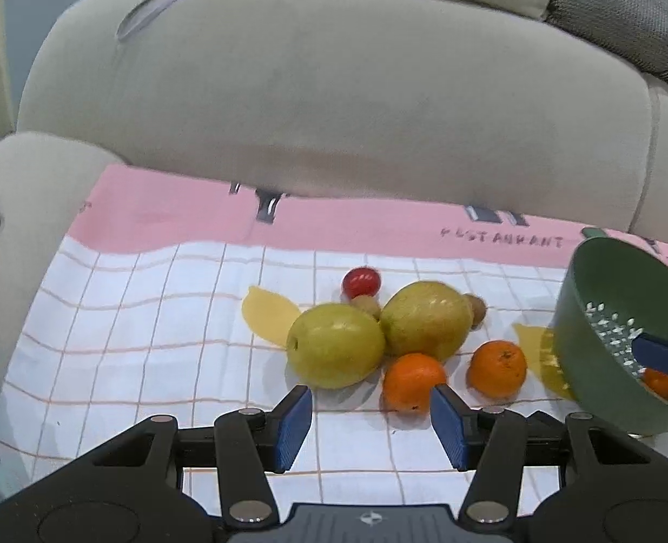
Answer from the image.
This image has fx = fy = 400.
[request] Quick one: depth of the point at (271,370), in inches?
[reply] About 11.1 inches.
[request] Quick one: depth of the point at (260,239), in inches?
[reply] It's about 15.5 inches away.
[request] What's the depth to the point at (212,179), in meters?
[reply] Looks like 0.491 meters.
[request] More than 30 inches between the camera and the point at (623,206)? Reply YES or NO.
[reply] NO
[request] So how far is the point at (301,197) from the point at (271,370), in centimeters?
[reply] approx 23.5 centimeters
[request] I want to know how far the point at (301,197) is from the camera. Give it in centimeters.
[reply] The camera is 45.9 centimeters from the point at (301,197).
